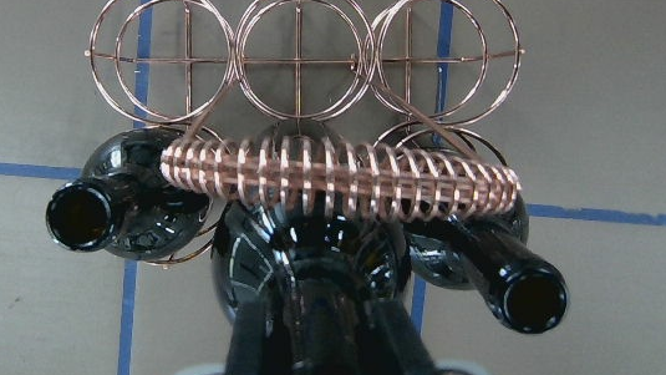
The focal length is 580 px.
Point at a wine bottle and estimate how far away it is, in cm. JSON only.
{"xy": [120, 209], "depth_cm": 22.0}
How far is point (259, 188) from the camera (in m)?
0.153
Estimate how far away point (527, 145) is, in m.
0.463
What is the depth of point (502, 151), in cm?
46.4
